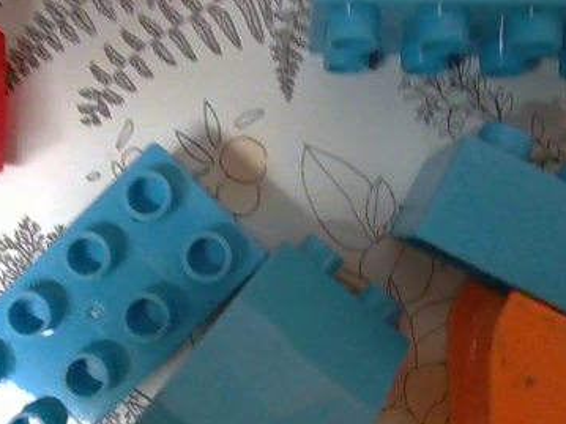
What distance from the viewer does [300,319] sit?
109mm

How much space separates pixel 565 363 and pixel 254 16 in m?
0.093

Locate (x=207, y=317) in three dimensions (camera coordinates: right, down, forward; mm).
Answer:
(-16, 22, 127)

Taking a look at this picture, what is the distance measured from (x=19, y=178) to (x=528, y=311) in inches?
4.27

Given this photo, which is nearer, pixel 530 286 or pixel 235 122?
pixel 530 286

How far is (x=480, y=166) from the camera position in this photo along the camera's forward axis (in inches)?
4.07

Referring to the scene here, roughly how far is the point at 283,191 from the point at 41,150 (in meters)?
0.056

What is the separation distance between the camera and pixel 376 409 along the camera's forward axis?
105mm

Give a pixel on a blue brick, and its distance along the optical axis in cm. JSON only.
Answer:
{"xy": [267, 405], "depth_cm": 10.0}

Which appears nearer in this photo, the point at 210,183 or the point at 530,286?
the point at 530,286

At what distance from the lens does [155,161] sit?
0.399ft

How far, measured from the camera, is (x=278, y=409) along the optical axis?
100mm

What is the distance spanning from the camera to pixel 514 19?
0.355 ft

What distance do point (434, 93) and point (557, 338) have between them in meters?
0.059

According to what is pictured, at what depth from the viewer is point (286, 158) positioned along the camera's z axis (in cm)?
13.6

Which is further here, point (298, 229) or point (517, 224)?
point (298, 229)

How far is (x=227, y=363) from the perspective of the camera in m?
0.101

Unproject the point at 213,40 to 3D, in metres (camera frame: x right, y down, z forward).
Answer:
(-0.016, -0.038, 0.137)
